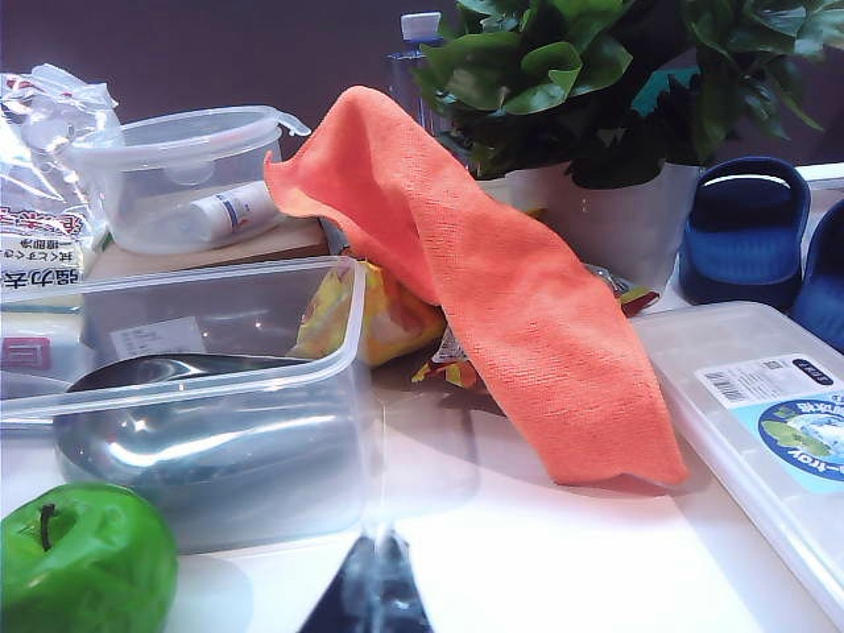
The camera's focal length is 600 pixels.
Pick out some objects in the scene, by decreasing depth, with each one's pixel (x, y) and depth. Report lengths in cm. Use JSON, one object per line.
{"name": "blue slipper", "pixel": [745, 226], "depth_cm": 52.0}
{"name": "clear plastic bottle", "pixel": [417, 29], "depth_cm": 47.1}
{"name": "clear plastic package", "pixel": [52, 235], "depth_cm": 45.8}
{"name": "white tube", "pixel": [223, 214], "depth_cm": 45.2}
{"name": "round plastic container", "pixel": [185, 182], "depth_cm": 43.1}
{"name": "yellow snack bag", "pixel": [396, 323], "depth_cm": 39.2}
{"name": "potted green plant", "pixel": [605, 95], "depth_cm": 33.5}
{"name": "clear plastic bin", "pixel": [756, 394], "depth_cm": 32.1}
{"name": "orange cloth", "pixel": [549, 340], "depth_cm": 31.5}
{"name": "metal ladle", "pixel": [240, 467], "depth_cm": 28.6}
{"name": "clear plastic bin", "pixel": [231, 460], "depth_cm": 28.3}

